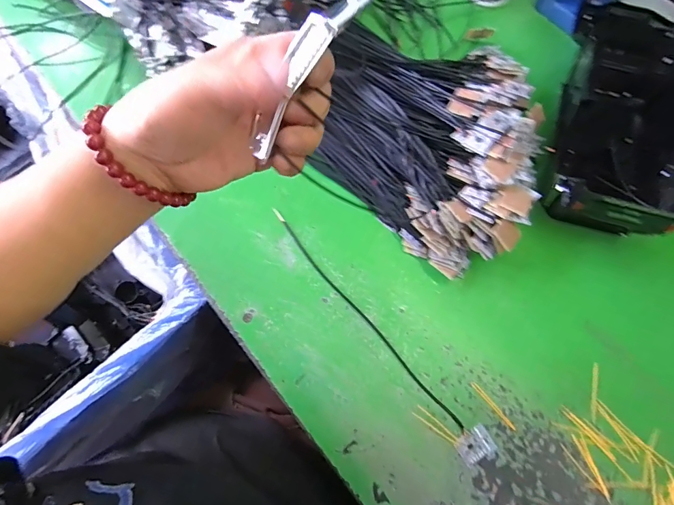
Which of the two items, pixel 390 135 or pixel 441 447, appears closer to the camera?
pixel 441 447

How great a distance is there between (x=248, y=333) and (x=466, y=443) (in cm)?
22.6

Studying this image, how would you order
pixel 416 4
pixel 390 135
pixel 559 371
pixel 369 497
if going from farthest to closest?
1. pixel 416 4
2. pixel 390 135
3. pixel 559 371
4. pixel 369 497

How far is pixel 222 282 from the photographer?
41.0 centimetres

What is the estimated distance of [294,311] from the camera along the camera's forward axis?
39.9 cm

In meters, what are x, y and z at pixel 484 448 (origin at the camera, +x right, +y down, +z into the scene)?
(0.133, 0.177, 0.361)

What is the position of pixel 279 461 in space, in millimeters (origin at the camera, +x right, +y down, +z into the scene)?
(-57, 205, 393)

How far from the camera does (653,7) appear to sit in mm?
458

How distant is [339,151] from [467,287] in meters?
0.201

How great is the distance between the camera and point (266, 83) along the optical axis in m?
0.161

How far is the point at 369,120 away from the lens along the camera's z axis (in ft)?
1.472

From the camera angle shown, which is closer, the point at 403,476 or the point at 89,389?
the point at 403,476

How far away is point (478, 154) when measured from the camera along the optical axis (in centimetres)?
40.5

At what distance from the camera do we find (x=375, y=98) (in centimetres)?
45.4

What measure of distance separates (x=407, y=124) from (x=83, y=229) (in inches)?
13.07

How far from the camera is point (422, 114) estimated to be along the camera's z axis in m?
0.439

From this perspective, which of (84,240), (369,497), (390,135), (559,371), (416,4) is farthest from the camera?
(416,4)

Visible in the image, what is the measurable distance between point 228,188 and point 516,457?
0.385 metres

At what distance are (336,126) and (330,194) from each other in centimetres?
7.8

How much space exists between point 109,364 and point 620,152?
24.15 inches

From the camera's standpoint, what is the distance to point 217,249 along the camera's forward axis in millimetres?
420

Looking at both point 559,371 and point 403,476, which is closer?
point 403,476

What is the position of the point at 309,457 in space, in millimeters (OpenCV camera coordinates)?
(-28, 206, 403)
